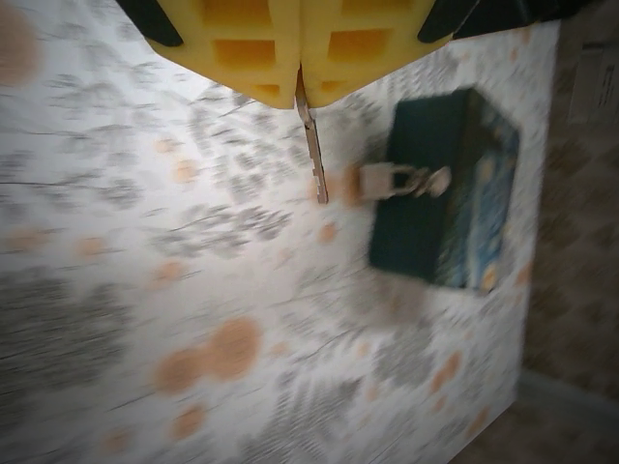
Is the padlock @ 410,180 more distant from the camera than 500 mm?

no

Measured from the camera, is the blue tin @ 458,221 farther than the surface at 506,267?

no

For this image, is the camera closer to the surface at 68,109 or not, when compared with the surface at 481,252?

yes

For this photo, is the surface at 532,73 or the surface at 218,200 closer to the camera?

the surface at 218,200

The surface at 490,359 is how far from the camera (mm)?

610 mm

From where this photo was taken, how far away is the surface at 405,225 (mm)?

334 mm

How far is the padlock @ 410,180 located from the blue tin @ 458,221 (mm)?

54 mm

